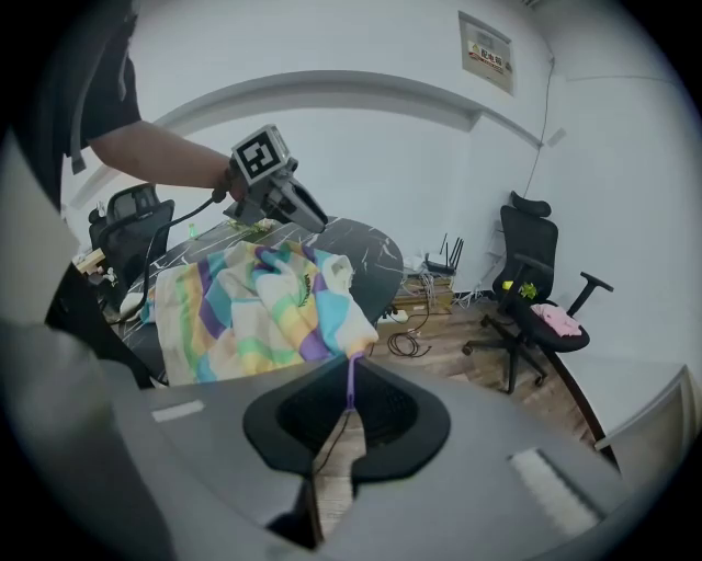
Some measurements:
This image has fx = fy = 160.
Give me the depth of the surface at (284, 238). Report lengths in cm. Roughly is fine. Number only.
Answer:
48
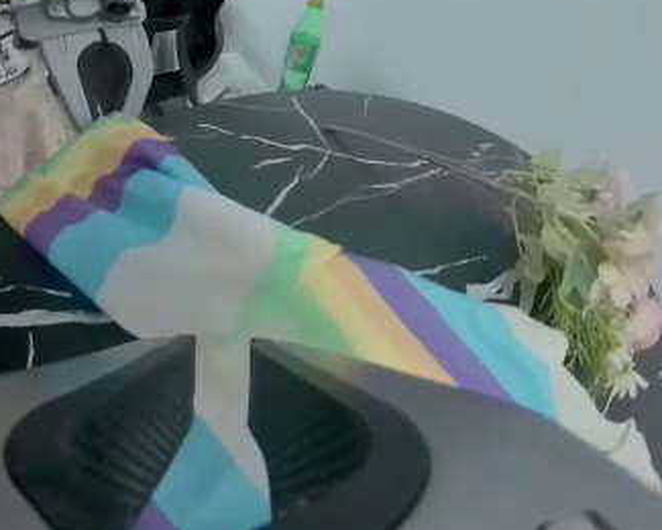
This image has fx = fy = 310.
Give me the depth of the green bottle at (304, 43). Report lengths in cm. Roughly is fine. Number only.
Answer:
48
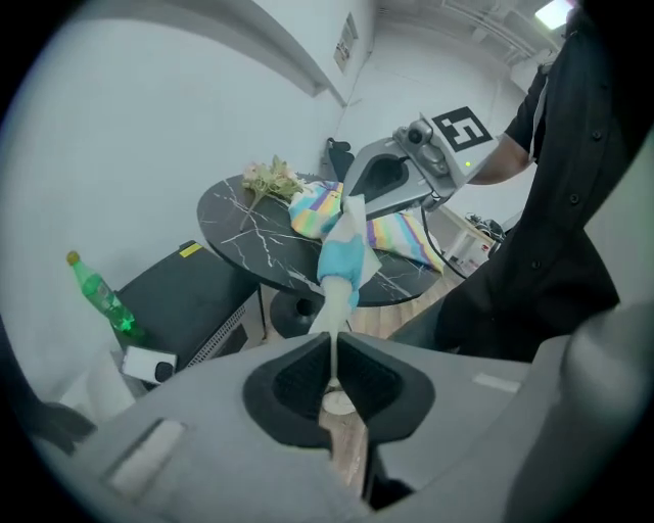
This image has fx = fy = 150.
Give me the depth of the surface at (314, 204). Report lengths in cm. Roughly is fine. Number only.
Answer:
43
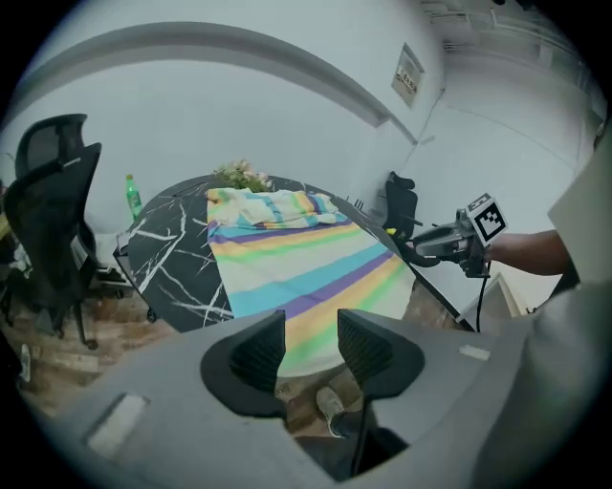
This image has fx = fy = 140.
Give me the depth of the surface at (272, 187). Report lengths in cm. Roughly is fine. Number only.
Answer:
58
